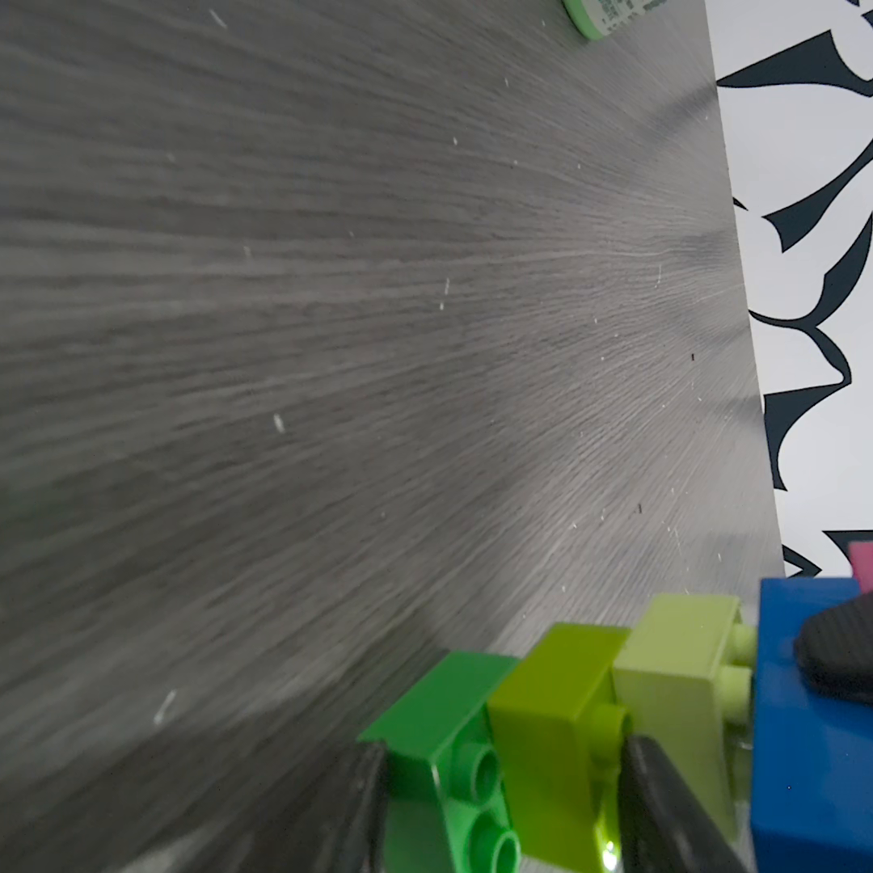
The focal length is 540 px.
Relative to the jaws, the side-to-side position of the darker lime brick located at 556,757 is 1.1 cm to the right.
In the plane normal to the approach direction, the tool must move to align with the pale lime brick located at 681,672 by 3.1 cm to the right and 2.3 cm up.
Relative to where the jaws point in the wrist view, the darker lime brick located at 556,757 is 1.4 cm up.
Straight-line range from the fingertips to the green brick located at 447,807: 1.6 cm.
